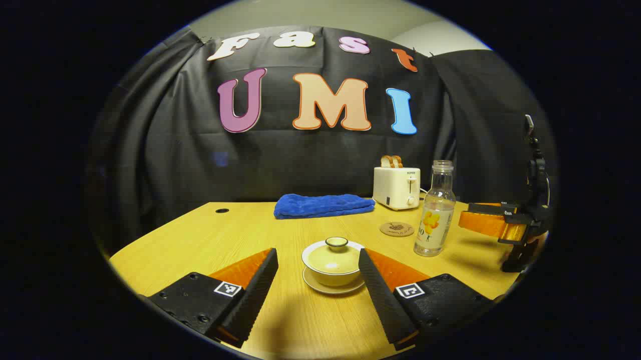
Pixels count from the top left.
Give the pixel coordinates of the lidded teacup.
[332, 262]
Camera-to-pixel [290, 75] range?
roughly 56.9 cm
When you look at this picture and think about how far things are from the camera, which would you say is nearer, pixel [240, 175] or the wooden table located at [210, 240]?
the wooden table located at [210, 240]
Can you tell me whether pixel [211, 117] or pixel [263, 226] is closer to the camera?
pixel [263, 226]
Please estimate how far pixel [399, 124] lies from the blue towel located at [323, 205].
roughly 55.6 cm
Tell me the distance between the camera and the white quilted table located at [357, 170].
no white quilted table in this image
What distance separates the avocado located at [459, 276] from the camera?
not in view
